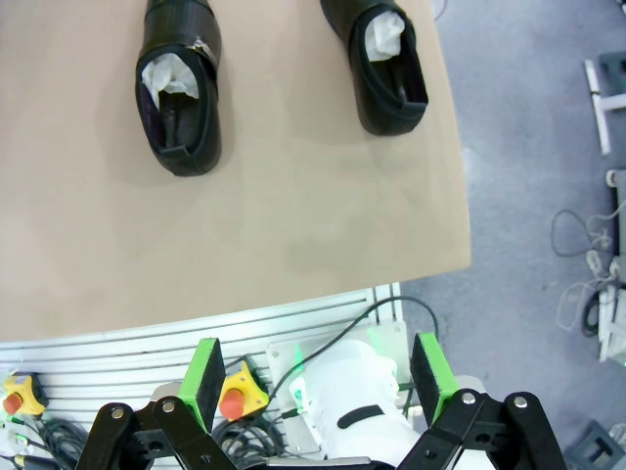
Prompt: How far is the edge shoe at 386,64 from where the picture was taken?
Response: 362 mm

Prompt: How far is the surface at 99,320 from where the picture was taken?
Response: 410 mm

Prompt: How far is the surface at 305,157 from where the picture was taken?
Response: 406 mm

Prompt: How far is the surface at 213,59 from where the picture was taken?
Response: 320 mm

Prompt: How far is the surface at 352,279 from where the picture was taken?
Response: 436 mm

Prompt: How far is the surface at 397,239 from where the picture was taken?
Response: 433 mm

